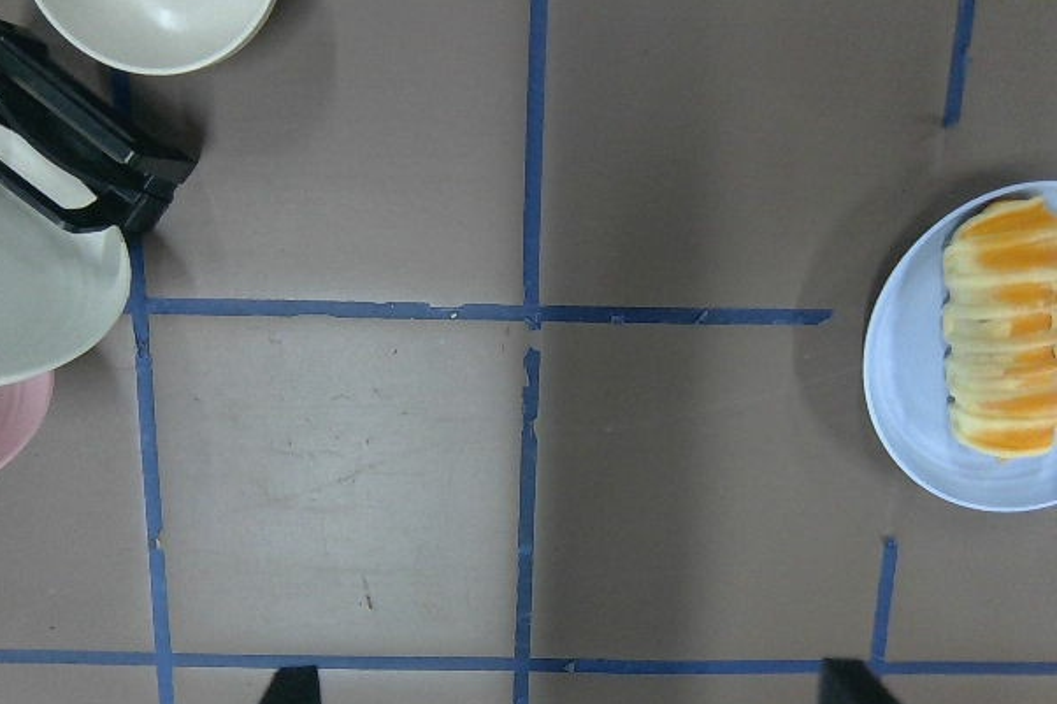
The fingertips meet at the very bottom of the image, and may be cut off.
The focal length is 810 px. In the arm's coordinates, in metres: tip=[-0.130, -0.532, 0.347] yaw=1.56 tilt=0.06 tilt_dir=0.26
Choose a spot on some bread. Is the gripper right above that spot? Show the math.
Bread: pixel (999, 258)
Spot straight below the gripper: (514, 384)
Offset right in the image ≈ 0.272 m
Offset up in the image ≈ 0.072 m
Image right, in the arm's axes = (cos(yaw), sin(yaw)) = (cos(1.56), sin(1.56)) = (0.011, 1.000)
Image up, in the arm's axes = (-sin(yaw), cos(yaw)) = (-1.000, 0.011)
Move = offset right * image right + offset up * image up = 0.272 * (0.011, 1.000) + 0.072 * (-1.000, 0.011) = (-0.069, 0.273) m
New position = tip + move = (-0.130, -0.532) + (-0.069, 0.273) = (-0.199, -0.259) m
Length of the move = sqrt((-0.069)^2 + 0.273^2) = 0.282 m
Lined up (within 0.02 m)? 0.282 >= 0.02, so no
